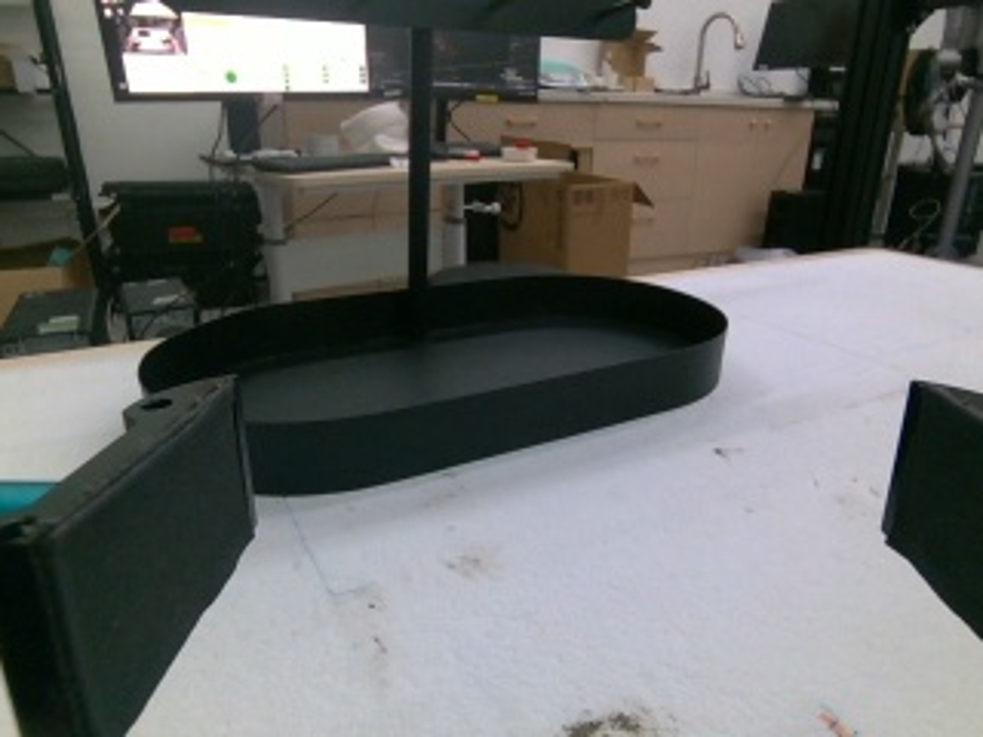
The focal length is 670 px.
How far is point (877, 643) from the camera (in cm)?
18.1
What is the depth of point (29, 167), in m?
2.474
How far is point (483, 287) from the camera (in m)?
0.424
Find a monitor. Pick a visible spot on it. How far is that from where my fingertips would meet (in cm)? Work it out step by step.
Where the fingertips would meet: pixel (561, 405), depth ≈ 11.2 cm
Monitor: pixel (311, 53), depth ≈ 162.0 cm
Forward = object depth - fingertip depth = 162.0 - 11.2 = 150.8 cm
Right of the fingertips ≈ -46.6 cm
Down from the fingertips ≈ -77.0 cm
Distance = √(forward² + right² + down²) = √(150.8² + (-46.6)² + (-77.0)²) = 175.6 cm
